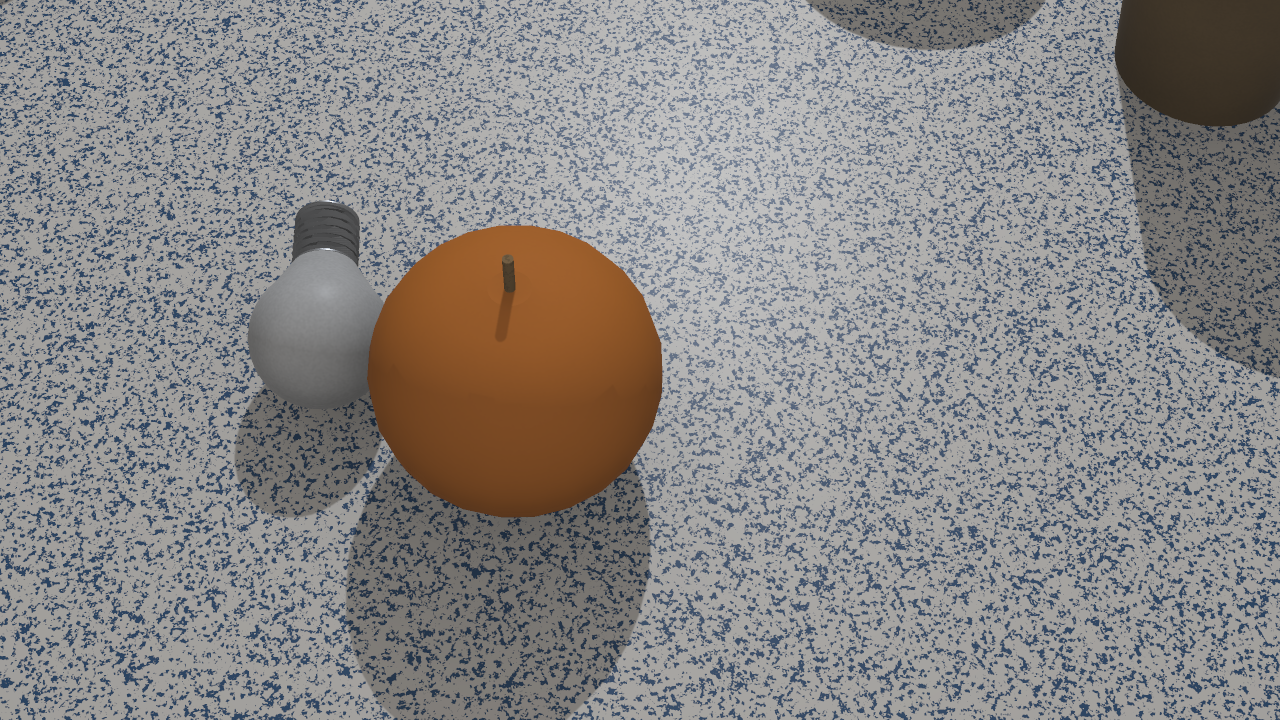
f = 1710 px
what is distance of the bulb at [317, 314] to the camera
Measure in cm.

I'd estimate 40.3 centimetres.

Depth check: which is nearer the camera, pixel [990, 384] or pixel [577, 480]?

Pixel [577, 480] is nearer the lens.

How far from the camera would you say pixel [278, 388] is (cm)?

It's roughly 41.0 centimetres from the lens.

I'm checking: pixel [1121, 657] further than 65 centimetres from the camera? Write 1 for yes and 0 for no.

0

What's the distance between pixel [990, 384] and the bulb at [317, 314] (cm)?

~17.0 centimetres

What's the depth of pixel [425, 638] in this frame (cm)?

It's roughly 39.2 centimetres from the lens.

